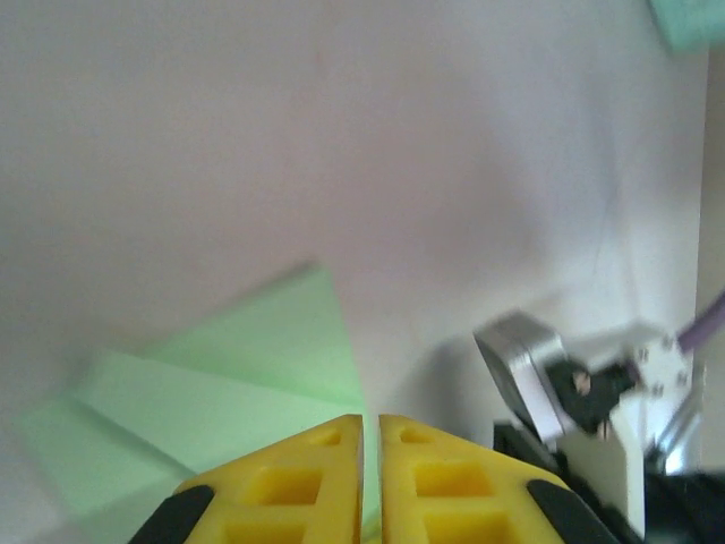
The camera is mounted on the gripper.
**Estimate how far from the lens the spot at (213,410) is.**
14.1 centimeters, roughly.

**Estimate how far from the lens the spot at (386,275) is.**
18.8 centimeters, roughly.

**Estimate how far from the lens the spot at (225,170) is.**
13.7 centimeters, roughly.

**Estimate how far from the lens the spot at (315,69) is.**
15.5 centimeters, roughly.

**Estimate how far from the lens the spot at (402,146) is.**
18.7 centimeters, roughly.

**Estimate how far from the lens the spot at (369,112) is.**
17.4 centimeters, roughly.

